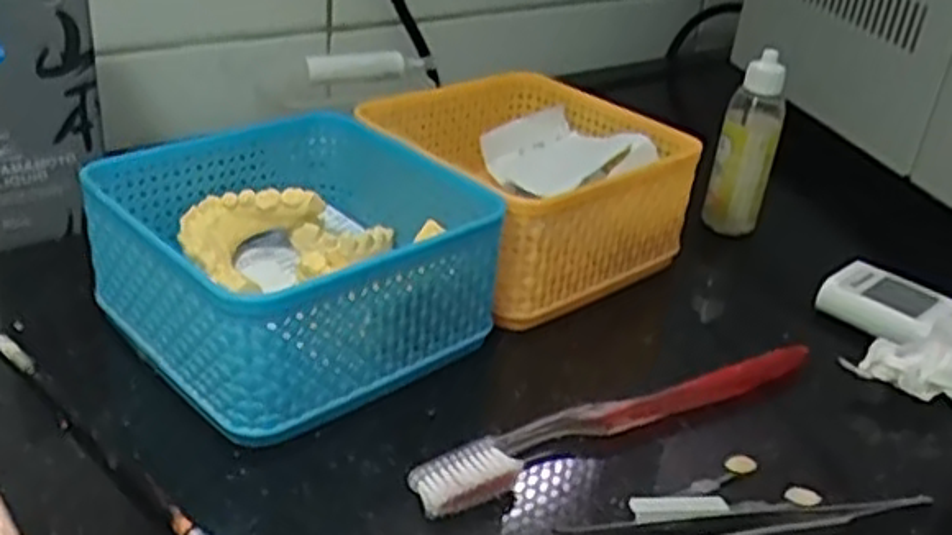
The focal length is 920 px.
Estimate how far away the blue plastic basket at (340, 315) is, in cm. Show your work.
Edges: (94, 274), (497, 274)
Physical size parallel to the image plane ≈ 16.7 cm
Size in the image = 497 - 94 = 403 px
Distance from the camera = focal length * physical size / size in the image = 920 * 16.7 / 403 = 38.1 cm
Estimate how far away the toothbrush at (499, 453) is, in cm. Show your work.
Edges: (420, 501), (796, 344)
Physical size parallel to the image plane ≈ 15.6 cm
Size in the image = sqrt((796 - 420)^2 + (501 - 344)^2) = 407 px
Distance from the camera = focal length * physical size / size in the image = 920 * 15.6 / 407 = 35.3 cm
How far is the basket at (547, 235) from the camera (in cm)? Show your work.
Edges: (391, 135), (691, 135)
Physical size parallel to the image plane ≈ 15.1 cm
Size in the image = 691 - 391 = 300 px
Distance from the camera = focal length * physical size / size in the image = 920 * 15.1 / 300 = 46.3 cm
